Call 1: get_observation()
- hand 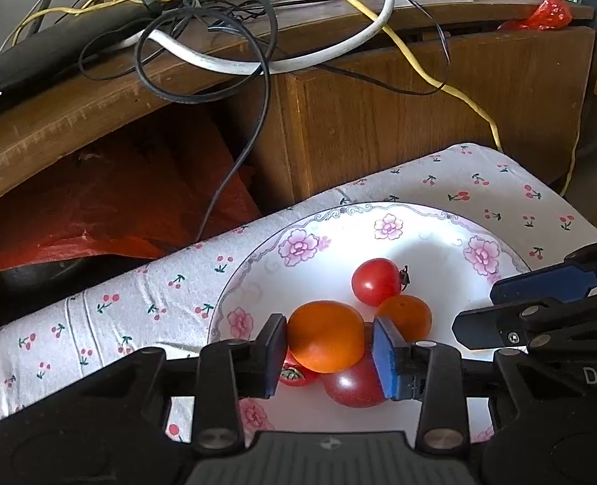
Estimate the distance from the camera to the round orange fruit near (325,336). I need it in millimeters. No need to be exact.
147 mm
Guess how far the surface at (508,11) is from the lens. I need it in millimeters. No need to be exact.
285 mm
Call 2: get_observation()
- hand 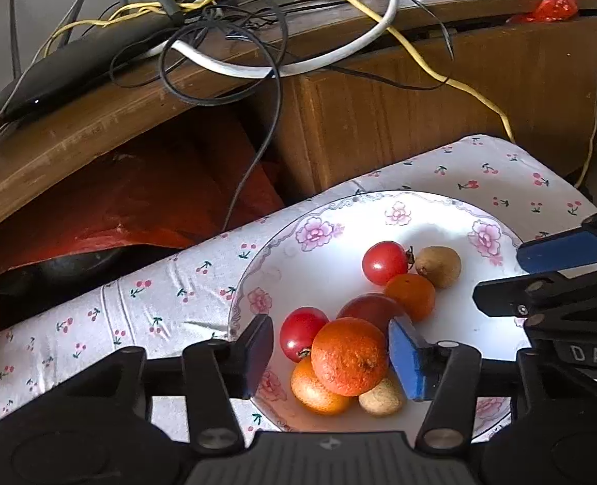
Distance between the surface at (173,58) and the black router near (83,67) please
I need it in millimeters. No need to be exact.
100 mm
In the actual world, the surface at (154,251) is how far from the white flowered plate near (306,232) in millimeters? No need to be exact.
171 mm
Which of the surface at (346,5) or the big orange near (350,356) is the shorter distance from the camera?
the big orange near (350,356)
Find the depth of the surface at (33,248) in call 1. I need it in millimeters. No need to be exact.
244 mm
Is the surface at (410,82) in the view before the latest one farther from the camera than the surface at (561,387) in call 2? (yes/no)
yes
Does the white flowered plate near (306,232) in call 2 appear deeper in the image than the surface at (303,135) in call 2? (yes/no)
no
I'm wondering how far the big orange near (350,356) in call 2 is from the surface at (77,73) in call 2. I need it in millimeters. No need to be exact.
313 mm
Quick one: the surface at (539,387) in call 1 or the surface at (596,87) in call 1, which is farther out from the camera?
the surface at (596,87) in call 1
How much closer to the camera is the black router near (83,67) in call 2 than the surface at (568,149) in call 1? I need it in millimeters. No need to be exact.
175 mm
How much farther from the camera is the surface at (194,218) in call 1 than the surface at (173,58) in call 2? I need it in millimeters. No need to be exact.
94 mm
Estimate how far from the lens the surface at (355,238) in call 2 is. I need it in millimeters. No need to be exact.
270 mm
